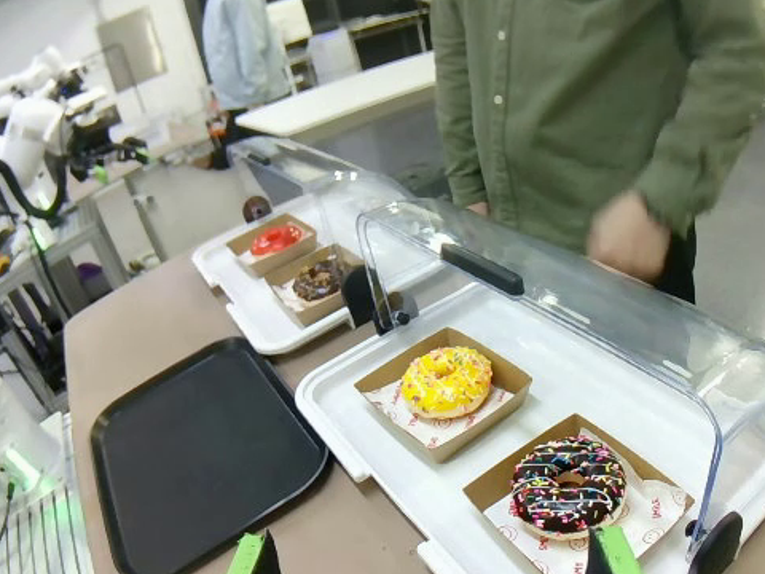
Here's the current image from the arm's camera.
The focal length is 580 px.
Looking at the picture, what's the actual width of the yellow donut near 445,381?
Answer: 90 millimeters
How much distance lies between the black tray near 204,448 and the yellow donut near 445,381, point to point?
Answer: 292 millimeters
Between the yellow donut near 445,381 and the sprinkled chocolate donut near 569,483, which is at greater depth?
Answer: The yellow donut
